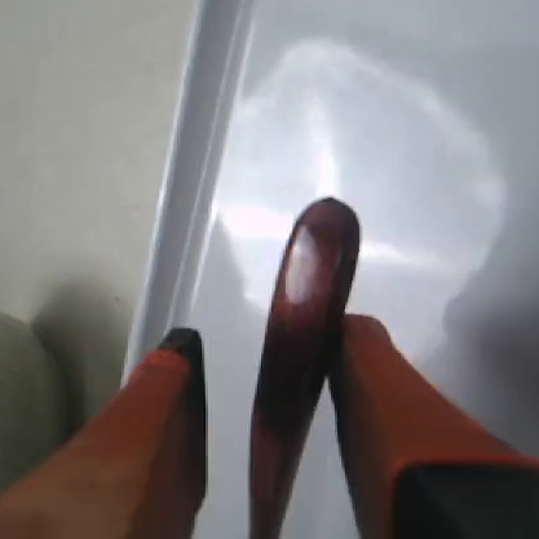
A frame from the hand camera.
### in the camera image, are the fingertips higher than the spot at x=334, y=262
No.

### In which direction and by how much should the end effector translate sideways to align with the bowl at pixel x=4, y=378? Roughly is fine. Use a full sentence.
Measured left/right from the fingertips, the bowl at pixel x=4, y=378 sits 10 cm to the left.

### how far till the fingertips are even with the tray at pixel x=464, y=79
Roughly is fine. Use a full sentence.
The forward distance from the fingertips along the gripper's pointing direction to the tray at pixel x=464, y=79 is 3 cm.

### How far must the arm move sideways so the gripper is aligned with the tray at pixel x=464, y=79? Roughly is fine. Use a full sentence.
The side offset from the fingertips to the tray at pixel x=464, y=79 works out to 4 cm to the right.

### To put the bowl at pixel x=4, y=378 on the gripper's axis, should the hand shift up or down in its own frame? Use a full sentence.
For pointing at the bowl at pixel x=4, y=378, the required vertical shift in the gripper's own frame is down.

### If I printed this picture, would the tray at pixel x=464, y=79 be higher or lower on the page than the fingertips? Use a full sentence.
In the picture, the tray at pixel x=464, y=79 appears higher than the fingertips.

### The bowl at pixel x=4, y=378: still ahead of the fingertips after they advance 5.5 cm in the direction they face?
yes

